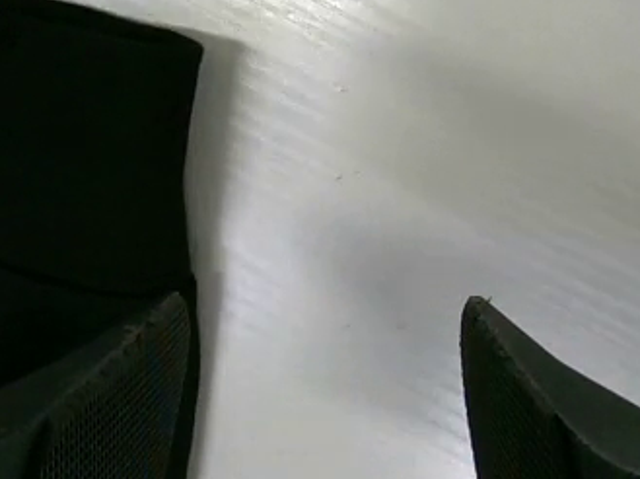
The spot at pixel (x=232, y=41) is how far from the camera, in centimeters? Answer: ~18.4 centimeters
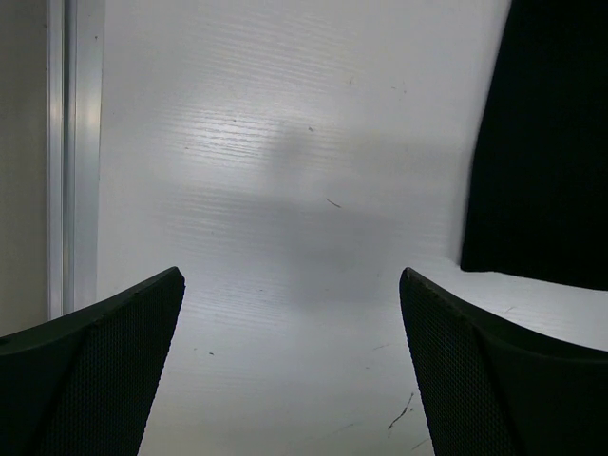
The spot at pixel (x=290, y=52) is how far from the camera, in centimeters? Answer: ~26.1 centimeters
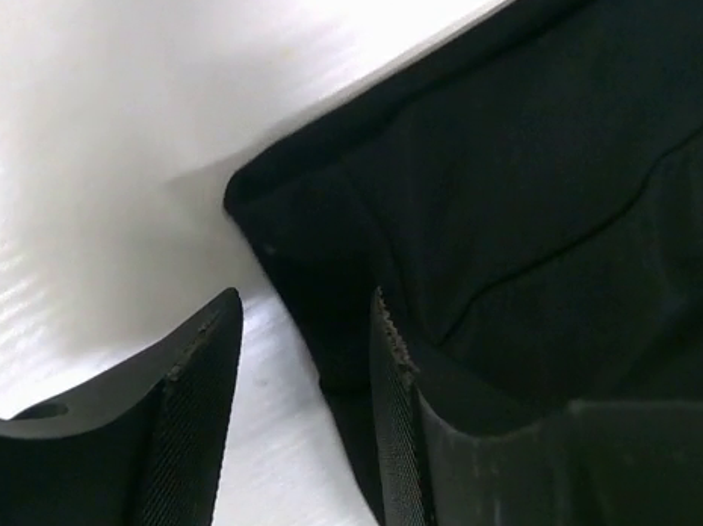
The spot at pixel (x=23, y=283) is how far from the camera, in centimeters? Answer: ~12.9 centimeters
